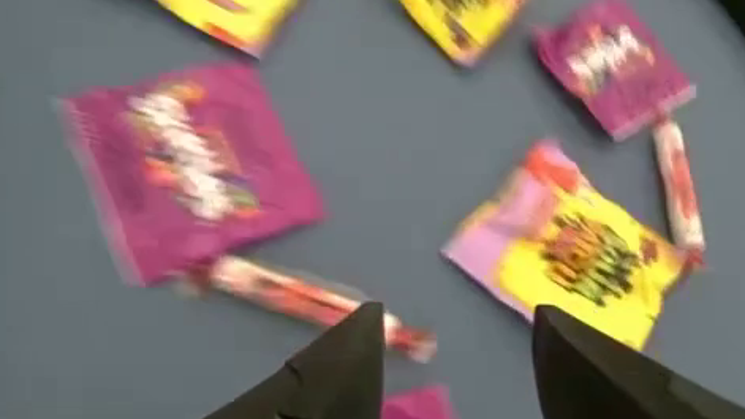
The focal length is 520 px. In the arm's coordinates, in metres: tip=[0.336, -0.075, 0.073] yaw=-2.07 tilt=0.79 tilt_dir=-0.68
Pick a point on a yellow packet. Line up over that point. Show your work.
Yellow packet: at (595, 268)
Where the gripper would land: (403, 378)
Gap right in the image ≈ 0.078 m
Gap up in the image ≈ 0.045 m
Image right, in the arm's axes = (cos(yaw), sin(yaw)) = (cos(-2.07), sin(-2.07)) = (-0.479, -0.878)
Image up, in the arm's axes = (-sin(yaw), cos(yaw)) = (0.878, -0.479)
Move = gap right × image right + gap up × image up = 0.078 × (-0.479, -0.878) + 0.045 × (0.878, -0.479) = (0.002, -0.090) m
New position = tip + move = (0.336, -0.075) + (0.002, -0.090) = (0.338, -0.165) m
Length of the move = √(0.002² + (-0.090)²) = 0.090 m
Lined up to begin with (within 0.02 m)? 0.090 ≥ 0.02, so no
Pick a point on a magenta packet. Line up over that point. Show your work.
Magenta packet: at (195, 173)
Where the gripper would land: (403, 378)
Gap right in the image ≈ -0.081 m
Gap up in the image ≈ 0.072 m
Image right, in the arm's axes = (cos(yaw), sin(yaw)) = (cos(-2.07), sin(-2.07)) = (-0.479, -0.878)
Image up, in the arm's axes = (-sin(yaw), cos(yaw)) = (0.878, -0.479)
Move = gap right × image right + gap up × image up = -0.081 × (-0.479, -0.878) + 0.072 × (0.878, -0.479) = (0.102, 0.037) m
New position = tip + move = (0.336, -0.075) + (0.102, 0.037) = (0.438, -0.038) m
Length of the move = √(0.102² + 0.037²) = 0.109 m
Lined up to begin with (within 0.02 m)? 0.109 ≥ 0.02, so no
